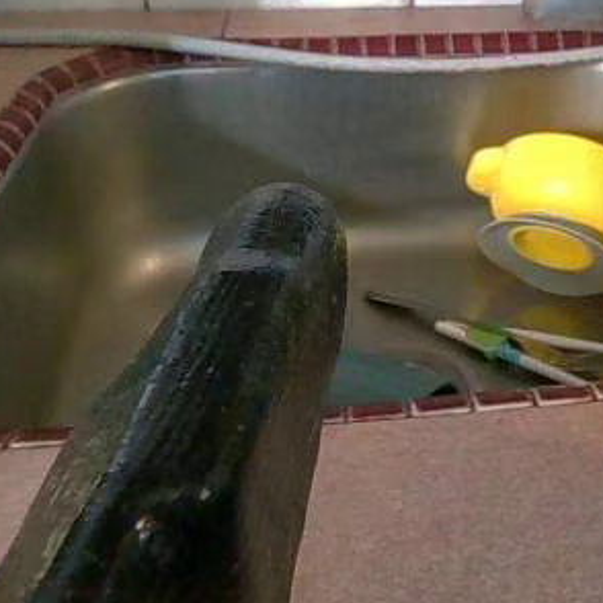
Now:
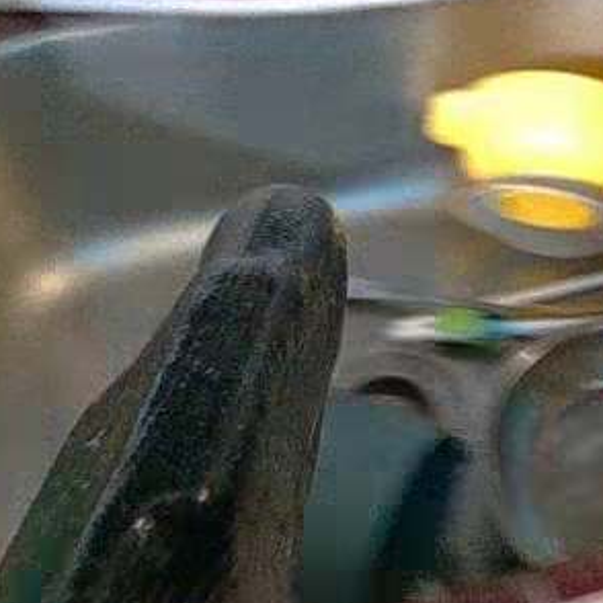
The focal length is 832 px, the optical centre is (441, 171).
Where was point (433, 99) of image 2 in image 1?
[471, 151]
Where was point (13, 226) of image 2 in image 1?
[132, 214]
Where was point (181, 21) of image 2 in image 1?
[281, 69]
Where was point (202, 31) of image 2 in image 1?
[295, 78]
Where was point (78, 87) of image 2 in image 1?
[197, 112]
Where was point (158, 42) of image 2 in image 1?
[262, 83]
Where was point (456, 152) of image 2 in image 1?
[486, 198]
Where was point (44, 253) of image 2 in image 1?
[150, 240]
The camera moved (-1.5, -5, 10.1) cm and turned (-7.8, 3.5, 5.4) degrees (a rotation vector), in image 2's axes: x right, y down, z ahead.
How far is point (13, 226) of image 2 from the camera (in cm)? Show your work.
In image 1: (132, 214)
Lens distortion: small
Corrected for the turn = (132, 214) rotated by (7.8, -3.5, -5.4) degrees = (73, 132)
Parallax in y = 132 - 226 = -94 px
Pixels from centre = 132 - 171 = -39 px
Depth = (focal length * move down - pixels from centre * move ahead) / parallax = (832 * (-5) - (-39) * 10.1) / (-94) = (-4160 - (-393.9)) / (-94) = -3766.1 / (-94) = 40.1 cm
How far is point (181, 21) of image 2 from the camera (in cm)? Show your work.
In image 1: (281, 69)
Lens distortion: small
Corrected for the turn = (281, 69) rotated by (7.8, -3.5, -5.4) degrees = (208, -32)
Parallax in y = -32 - 21 = -53 px
Pixels from centre = -32 - 171 = -203 px
Depth = (focal length * move down - pixels from centre * move ahead) / parallax = (832 * (-5) - (-203) * 10.1) / (-53) = (-4160 - (-2050.3)) / (-53) = -2109.7 / (-53) = 39.8 cm
